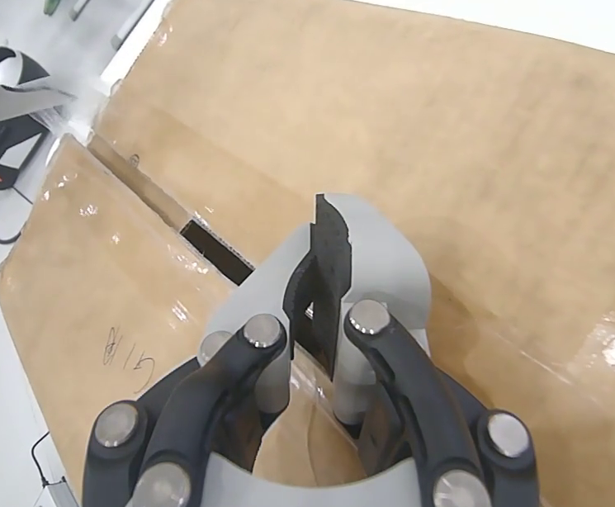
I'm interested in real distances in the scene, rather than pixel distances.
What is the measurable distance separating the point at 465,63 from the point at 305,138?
0.213ft

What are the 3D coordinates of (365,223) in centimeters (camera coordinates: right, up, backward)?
(1.4, 0.8, -10.5)

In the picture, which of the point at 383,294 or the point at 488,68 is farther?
the point at 488,68

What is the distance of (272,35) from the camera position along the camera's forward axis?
0.177 metres

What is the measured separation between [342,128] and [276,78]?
0.048 metres

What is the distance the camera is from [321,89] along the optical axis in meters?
0.156

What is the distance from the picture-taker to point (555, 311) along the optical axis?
99 millimetres

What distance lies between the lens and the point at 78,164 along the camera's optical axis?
0.227 m

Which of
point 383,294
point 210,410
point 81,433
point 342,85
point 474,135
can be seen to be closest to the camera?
point 210,410

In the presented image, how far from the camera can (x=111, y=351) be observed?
0.581ft

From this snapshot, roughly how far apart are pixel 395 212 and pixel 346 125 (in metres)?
0.042

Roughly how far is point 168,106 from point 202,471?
0.191m

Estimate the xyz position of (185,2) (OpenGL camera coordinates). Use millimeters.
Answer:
(-74, 148, -222)

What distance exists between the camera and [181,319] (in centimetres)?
16.1

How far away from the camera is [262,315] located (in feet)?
0.291

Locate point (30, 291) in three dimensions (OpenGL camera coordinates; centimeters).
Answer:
(-15.6, -2.2, -22.4)

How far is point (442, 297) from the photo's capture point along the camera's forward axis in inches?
4.54

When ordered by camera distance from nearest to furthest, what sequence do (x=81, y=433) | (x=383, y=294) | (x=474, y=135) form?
1. (x=383, y=294)
2. (x=474, y=135)
3. (x=81, y=433)

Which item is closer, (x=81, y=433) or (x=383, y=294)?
(x=383, y=294)

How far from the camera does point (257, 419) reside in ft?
0.291

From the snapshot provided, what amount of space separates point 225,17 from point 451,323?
0.188 metres

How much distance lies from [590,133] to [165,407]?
0.122 m

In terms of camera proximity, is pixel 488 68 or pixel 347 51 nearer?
pixel 488 68
